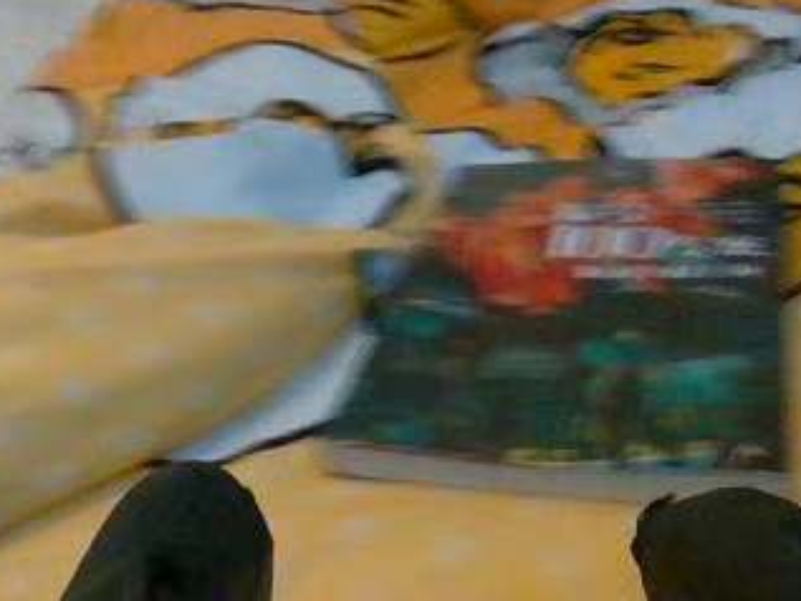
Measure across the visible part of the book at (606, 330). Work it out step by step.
Actual span ≈ 13.9 cm
Edges: (378, 333), (780, 328)
Span in pixels = √((780 - 378)² + (333 - 328)²) = 402 px
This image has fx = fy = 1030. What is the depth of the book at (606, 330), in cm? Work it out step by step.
Depth = focal length × actual span / span in pixels = 1030 × 13.9 / 402 = 35.6 cm
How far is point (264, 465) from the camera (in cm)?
34.3
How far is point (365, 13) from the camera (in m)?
0.626
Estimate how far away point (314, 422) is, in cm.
35.9
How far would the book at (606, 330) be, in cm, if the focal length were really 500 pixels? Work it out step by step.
Depth = focal length × actual span / span in pixels = 500 × 13.9 / 402 = 17.3 cm
